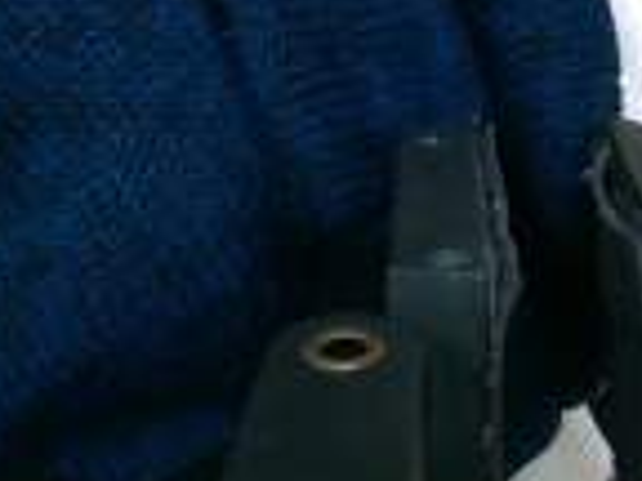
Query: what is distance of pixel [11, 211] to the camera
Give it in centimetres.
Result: It's 8.6 cm away.
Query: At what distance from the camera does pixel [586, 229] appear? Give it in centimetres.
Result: Estimated at 9.5 cm.
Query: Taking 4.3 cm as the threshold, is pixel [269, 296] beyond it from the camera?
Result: Yes
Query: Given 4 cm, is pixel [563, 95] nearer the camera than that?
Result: No
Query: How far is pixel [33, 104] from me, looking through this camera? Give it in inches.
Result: About 3.4 in from the camera.
